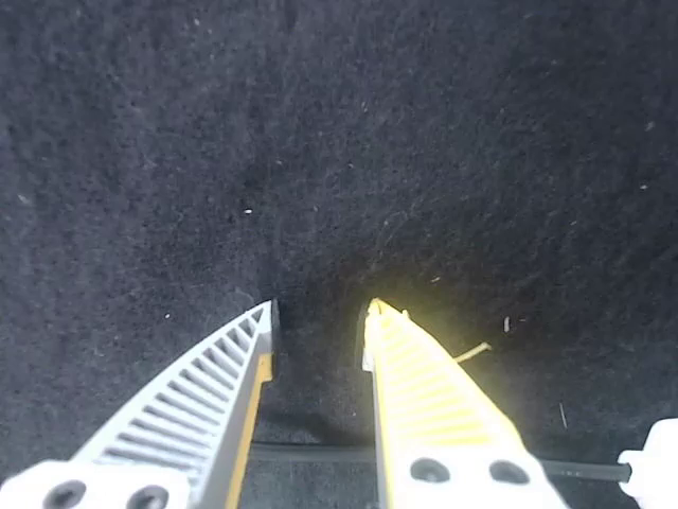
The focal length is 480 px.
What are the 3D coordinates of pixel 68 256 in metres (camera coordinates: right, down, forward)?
(-0.059, 0.002, 0.110)

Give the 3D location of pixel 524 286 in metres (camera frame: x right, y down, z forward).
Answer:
(0.046, 0.009, 0.113)

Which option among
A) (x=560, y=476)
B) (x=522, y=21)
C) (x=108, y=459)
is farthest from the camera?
(x=560, y=476)

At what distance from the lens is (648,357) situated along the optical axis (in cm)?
11.9

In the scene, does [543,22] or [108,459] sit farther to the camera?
[543,22]

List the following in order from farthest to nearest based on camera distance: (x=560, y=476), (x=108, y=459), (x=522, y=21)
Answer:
1. (x=560, y=476)
2. (x=522, y=21)
3. (x=108, y=459)

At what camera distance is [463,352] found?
0.12 m

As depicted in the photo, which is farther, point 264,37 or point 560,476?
point 560,476

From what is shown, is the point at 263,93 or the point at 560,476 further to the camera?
the point at 560,476

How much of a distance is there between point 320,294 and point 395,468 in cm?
4.8

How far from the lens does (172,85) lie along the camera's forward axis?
0.10 meters

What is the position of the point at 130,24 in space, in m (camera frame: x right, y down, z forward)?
(-0.039, -0.044, 0.095)

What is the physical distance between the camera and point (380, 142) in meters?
0.10

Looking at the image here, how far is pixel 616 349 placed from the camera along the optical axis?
0.389 ft

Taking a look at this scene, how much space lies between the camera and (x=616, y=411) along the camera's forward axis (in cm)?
12.4

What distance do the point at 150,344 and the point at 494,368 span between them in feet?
0.28

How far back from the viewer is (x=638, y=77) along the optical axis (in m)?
0.10

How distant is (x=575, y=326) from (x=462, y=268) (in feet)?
0.10

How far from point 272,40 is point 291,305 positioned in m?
0.06

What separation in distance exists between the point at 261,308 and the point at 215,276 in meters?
0.01

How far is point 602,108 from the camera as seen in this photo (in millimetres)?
101

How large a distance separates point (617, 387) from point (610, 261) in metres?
0.04

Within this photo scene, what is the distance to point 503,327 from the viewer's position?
116 mm
